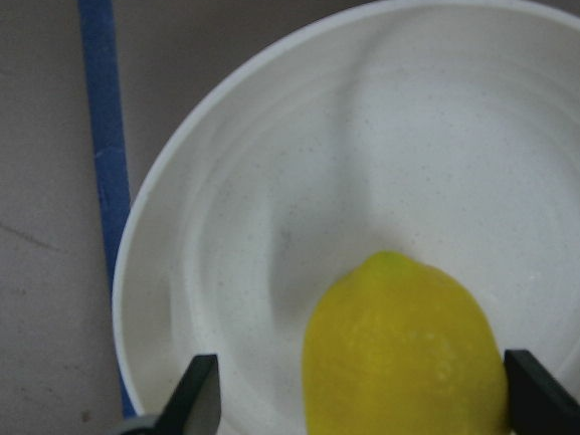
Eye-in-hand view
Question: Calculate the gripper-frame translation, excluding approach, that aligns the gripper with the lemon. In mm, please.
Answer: That's 9 millimeters to the right and 19 millimeters up.

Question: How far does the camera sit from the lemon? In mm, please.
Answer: Roughly 124 millimeters.

